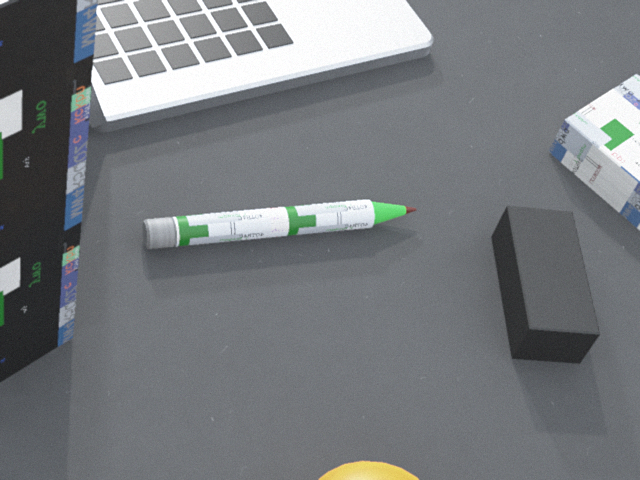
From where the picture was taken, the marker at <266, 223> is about 57.8 centimeters away.
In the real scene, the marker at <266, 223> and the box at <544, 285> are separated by 13.6 centimeters, point to point.
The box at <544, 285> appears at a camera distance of 57.0 centimeters.
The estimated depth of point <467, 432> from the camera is 54.3 centimeters.
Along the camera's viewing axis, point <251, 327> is 55.5 centimeters out.
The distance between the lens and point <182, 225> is 56.6 centimeters.
